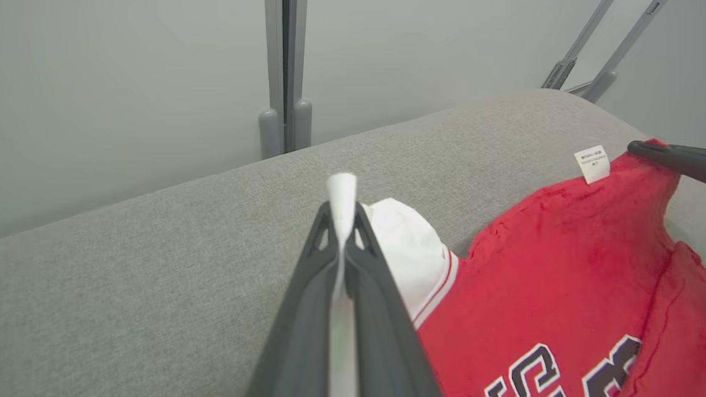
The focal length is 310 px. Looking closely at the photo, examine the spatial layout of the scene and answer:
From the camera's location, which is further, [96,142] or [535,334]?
[96,142]

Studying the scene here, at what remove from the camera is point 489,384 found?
20.4 cm

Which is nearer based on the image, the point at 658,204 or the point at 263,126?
the point at 658,204

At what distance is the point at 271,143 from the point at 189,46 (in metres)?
0.245

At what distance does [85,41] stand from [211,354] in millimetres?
425

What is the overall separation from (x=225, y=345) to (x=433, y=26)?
703 mm

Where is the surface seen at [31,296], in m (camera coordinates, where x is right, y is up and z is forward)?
(-0.239, -0.074, 0.210)

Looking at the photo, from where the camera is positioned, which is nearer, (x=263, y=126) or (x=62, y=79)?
(x=62, y=79)

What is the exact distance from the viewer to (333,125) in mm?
716

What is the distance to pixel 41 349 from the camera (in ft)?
0.614

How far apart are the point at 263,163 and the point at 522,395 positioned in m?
0.309

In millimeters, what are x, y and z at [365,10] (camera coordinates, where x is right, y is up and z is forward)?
(23, 346, 542)

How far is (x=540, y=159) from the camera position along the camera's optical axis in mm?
380

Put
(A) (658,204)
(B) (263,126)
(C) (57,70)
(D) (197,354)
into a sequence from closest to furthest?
(D) (197,354), (A) (658,204), (C) (57,70), (B) (263,126)

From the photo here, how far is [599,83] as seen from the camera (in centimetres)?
107.4

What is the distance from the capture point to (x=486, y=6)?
0.680m

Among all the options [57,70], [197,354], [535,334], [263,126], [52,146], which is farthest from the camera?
[263,126]

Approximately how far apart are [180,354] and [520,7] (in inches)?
38.02

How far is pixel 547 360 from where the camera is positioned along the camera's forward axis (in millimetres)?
218

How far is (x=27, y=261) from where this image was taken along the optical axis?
23.0 centimetres

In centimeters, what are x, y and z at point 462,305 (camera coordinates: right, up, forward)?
(8.6, -8.4, 23.7)

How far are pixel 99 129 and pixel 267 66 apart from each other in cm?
28.1

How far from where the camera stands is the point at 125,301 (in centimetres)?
21.4
